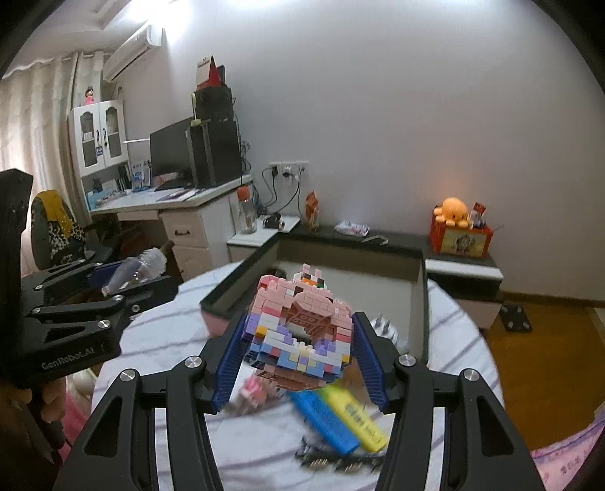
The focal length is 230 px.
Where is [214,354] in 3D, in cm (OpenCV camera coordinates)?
(-3.1, 3.5, 7.8)

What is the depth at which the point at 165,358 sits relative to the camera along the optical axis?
0.261 metres

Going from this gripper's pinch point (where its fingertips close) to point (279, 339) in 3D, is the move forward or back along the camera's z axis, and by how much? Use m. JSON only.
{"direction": "back", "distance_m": 0.036}

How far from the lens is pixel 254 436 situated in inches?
7.03

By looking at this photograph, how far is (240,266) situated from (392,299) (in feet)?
0.802

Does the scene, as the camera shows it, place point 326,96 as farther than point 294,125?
No

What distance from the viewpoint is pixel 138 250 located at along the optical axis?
202.3cm

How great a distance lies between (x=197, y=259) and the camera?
116.8cm

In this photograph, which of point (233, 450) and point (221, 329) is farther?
point (221, 329)

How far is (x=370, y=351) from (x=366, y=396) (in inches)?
6.98

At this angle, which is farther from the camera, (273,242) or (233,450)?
(273,242)

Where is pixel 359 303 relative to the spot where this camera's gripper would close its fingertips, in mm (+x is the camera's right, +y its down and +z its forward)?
(91, 31, 212)

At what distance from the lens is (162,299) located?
0.131 meters

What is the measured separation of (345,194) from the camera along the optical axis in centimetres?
128.3

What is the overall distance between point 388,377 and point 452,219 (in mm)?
1154

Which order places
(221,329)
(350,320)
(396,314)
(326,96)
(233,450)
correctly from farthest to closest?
1. (326,96)
2. (396,314)
3. (221,329)
4. (233,450)
5. (350,320)

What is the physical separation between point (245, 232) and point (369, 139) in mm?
860

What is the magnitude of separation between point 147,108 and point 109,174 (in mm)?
787

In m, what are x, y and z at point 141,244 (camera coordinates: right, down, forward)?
(-1.647, -0.148, 2.066)

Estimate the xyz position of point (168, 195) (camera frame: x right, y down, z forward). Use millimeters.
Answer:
(-755, -367, 1172)

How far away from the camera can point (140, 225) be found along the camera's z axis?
2050 millimetres

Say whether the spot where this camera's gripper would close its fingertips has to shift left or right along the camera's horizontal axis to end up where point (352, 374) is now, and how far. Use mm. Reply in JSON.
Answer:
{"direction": "right", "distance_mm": 57}

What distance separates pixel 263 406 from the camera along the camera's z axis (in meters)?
0.211

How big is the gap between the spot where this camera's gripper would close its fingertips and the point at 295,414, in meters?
0.143

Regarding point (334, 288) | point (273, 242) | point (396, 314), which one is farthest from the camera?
point (273, 242)

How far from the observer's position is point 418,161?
3.427 ft

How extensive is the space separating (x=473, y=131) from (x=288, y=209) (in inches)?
48.05
